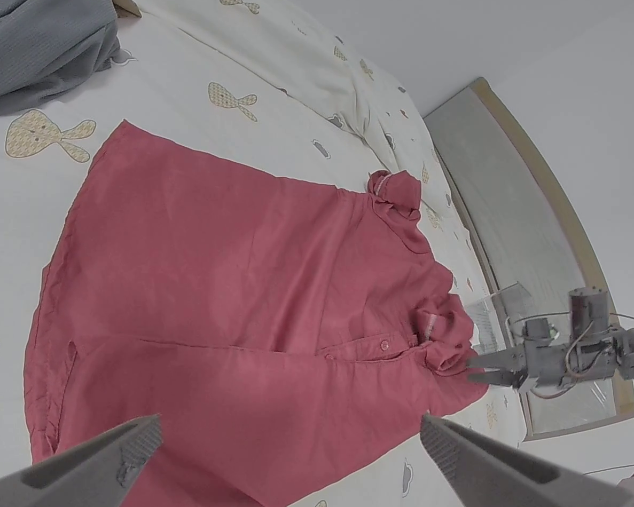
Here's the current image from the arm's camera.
The camera's distance to pixel (252, 232) comes out to 267 mm.
Between pixel (52, 395) and pixel (198, 200), the one that lies farther from the camera is pixel (198, 200).
The depth at pixel (323, 233) is 324 mm.
Comparing how far pixel (77, 356) and pixel (304, 60) are from the camera, the nearer is pixel (77, 356).
